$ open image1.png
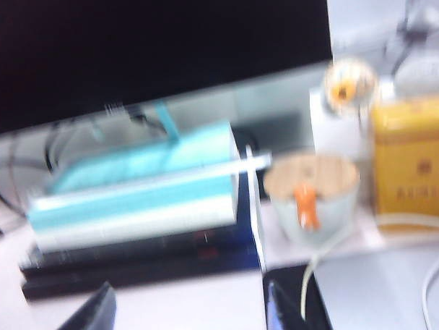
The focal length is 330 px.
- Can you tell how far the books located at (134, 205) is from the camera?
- Roughly 396 millimeters from the viewpoint.
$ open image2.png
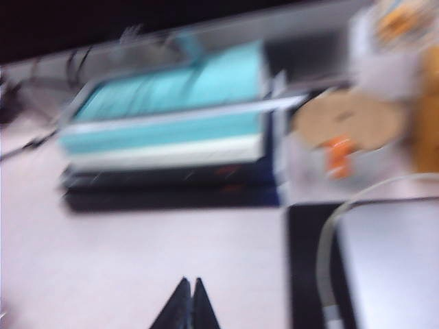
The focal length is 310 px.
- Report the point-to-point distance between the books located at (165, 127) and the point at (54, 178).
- Roughly 261 millimeters in a straight line.
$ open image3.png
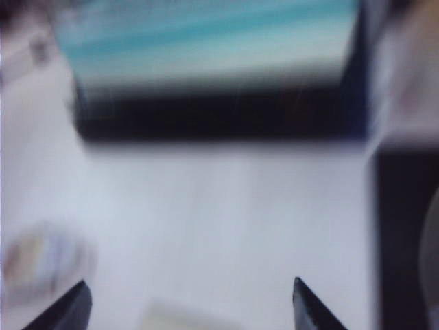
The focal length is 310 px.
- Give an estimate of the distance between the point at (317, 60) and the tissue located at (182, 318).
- Best guess: 218 millimeters.
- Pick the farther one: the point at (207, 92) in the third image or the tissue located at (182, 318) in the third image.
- The point at (207, 92) in the third image is deeper.
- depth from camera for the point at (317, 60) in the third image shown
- Estimated at 237 millimeters.
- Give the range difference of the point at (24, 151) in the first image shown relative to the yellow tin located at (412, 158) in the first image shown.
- About 257 millimeters further away.
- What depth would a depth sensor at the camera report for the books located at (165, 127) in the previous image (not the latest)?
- Roughly 363 millimeters.
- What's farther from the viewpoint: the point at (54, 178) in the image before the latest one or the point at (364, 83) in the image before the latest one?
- Probably the point at (54, 178) in the image before the latest one.
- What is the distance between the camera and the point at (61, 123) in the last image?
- It's 387 millimeters away.
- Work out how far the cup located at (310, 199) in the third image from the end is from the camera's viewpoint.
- Around 327 millimeters.
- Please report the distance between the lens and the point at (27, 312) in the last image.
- Roughly 270 millimeters from the viewpoint.
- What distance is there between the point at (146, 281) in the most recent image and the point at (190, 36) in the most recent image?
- Straight line: 201 millimeters.
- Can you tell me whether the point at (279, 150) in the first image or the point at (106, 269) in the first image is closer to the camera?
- It's the point at (106, 269) in the first image.
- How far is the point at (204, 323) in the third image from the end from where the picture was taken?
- The camera is 331 millimeters from the point at (204, 323) in the third image from the end.
